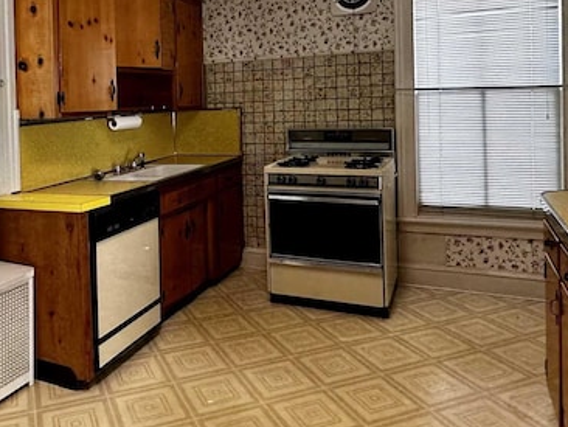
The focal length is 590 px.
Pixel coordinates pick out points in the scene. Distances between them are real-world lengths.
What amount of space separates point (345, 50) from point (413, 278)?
5.61 ft

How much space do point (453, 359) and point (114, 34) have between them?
101 inches

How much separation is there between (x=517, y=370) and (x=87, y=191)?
2.32 metres

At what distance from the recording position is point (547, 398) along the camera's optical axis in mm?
2861

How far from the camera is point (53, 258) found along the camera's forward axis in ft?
8.96

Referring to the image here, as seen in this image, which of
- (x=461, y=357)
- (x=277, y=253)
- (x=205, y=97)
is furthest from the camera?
(x=205, y=97)

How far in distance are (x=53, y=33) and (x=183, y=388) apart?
74.4 inches

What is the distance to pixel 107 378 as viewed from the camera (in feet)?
9.59

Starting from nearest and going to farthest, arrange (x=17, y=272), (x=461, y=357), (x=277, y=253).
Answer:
(x=17, y=272), (x=461, y=357), (x=277, y=253)

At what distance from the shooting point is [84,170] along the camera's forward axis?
3.59 meters

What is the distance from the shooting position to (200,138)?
478 cm

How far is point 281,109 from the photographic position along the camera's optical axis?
4.54m

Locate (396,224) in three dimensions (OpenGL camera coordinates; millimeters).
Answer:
(774, -66, -4312)

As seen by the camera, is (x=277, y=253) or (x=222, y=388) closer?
(x=222, y=388)

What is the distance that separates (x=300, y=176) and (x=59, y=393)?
1.91 m

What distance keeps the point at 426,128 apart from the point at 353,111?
52 centimetres

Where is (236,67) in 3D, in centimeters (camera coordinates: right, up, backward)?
(-38, 116, -461)

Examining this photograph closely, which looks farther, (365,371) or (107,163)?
(107,163)

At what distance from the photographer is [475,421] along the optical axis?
2.66 m

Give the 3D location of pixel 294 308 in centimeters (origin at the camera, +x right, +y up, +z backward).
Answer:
(5, -61, -397)

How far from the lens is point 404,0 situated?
4.13m

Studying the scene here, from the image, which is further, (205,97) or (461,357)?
(205,97)

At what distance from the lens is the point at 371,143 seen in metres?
4.34
